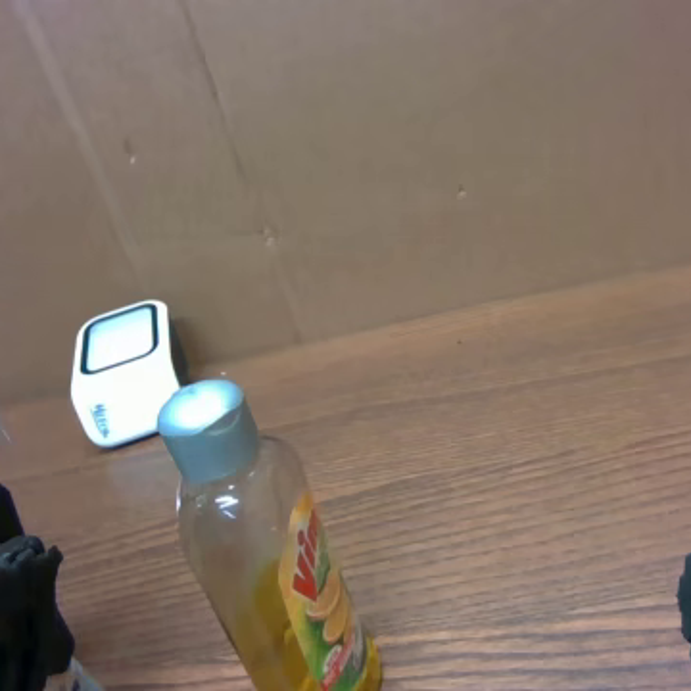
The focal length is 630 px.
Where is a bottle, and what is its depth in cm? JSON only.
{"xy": [256, 546], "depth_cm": 22.0}
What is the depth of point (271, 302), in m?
0.645
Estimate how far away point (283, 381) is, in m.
0.591
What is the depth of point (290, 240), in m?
0.613
